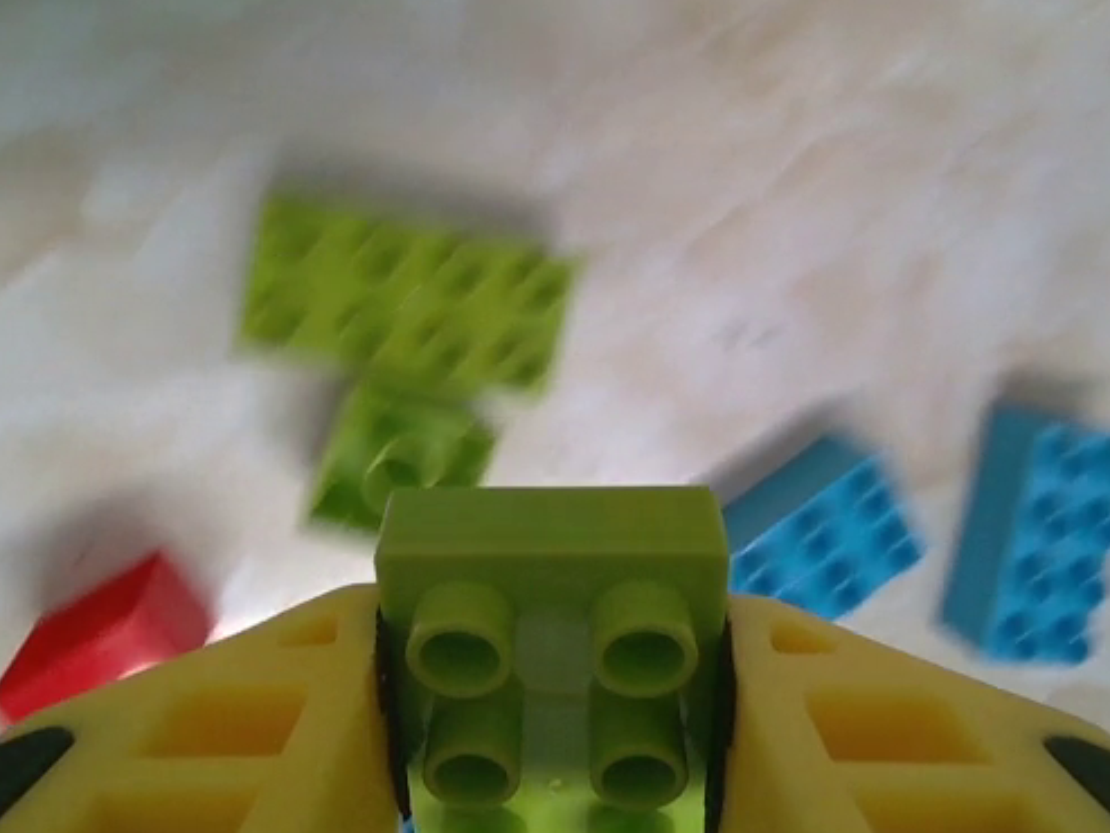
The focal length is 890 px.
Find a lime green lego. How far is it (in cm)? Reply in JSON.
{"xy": [453, 311], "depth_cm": 17.6}
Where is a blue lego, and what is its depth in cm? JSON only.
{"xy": [1043, 525], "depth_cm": 22.2}
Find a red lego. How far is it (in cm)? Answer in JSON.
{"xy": [142, 615], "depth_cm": 16.6}
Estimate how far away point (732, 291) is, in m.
0.21
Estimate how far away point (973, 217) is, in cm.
22.3
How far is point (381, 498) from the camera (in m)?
0.18
